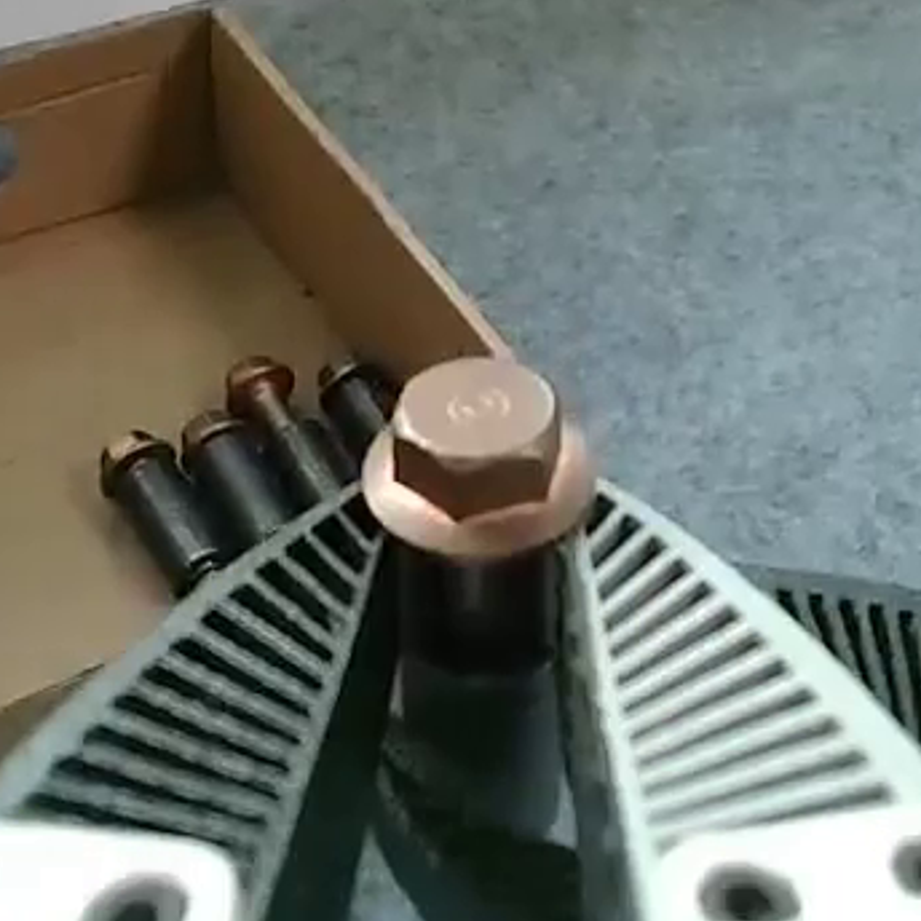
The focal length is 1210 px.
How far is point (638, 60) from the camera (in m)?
0.46
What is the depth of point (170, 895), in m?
0.07
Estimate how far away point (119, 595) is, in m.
0.31
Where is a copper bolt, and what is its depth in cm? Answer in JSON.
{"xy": [477, 472], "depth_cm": 11.0}
